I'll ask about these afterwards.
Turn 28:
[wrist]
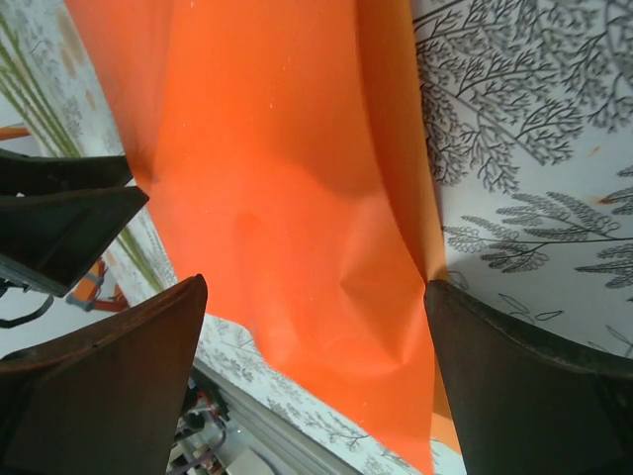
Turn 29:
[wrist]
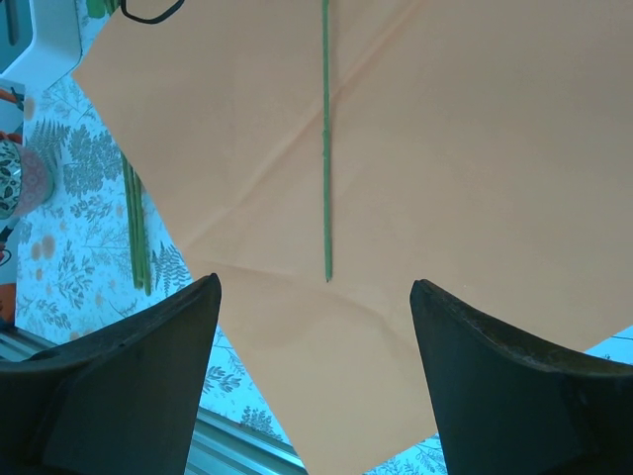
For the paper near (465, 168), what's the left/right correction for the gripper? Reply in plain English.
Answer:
The lateral offset of the paper near (465, 168) from the gripper fingertips is 113 mm right.
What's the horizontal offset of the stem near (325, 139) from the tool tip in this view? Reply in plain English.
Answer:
The left/right displacement of the stem near (325, 139) relative to the tool tip is 7 mm right.
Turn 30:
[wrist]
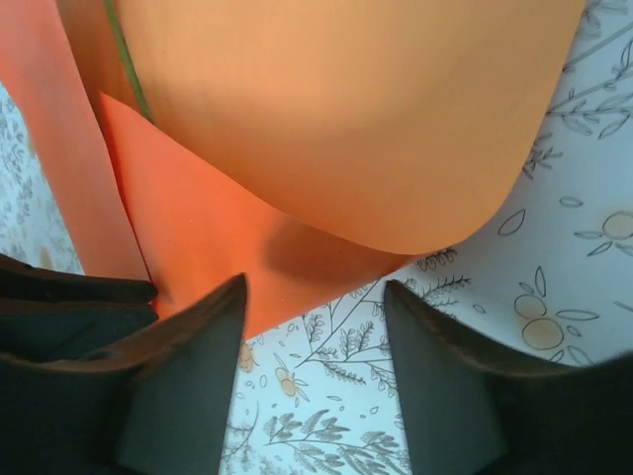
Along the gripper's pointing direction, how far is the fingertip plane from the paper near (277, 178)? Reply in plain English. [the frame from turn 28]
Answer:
The approach-axis offset between the TCP and the paper near (277, 178) is 61 mm.
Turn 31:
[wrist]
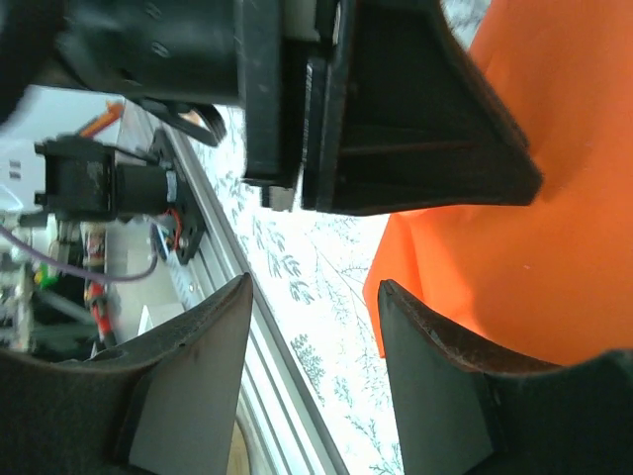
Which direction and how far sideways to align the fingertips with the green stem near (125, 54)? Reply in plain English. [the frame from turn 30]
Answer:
Relative to the jaws, the side-to-side position of the green stem near (125, 54) is 133 mm left.
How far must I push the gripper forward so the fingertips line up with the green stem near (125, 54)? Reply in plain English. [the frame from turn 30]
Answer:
Ignoring sideways offset, the green stem near (125, 54) is ahead of the fingertips along the approach axis by 185 mm.
